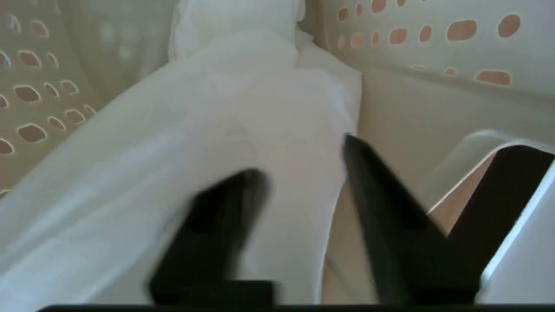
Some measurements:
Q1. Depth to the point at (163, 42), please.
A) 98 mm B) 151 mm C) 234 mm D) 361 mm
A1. D) 361 mm

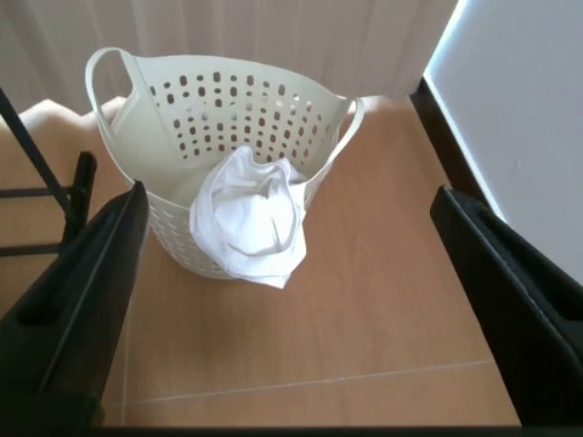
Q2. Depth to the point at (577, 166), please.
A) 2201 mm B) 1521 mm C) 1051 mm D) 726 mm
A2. D) 726 mm

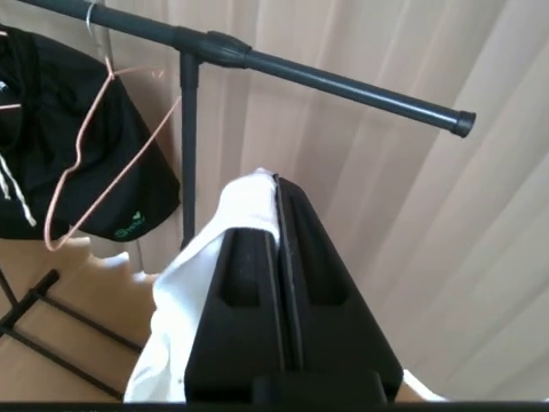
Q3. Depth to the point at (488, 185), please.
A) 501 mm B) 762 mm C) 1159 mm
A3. B) 762 mm

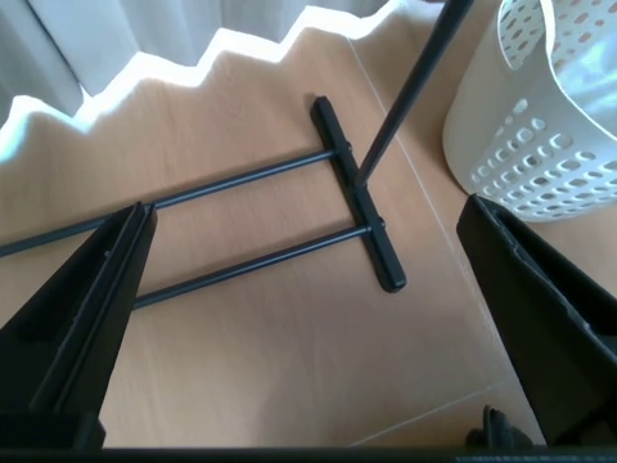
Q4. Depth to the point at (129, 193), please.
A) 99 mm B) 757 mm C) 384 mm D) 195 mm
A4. B) 757 mm

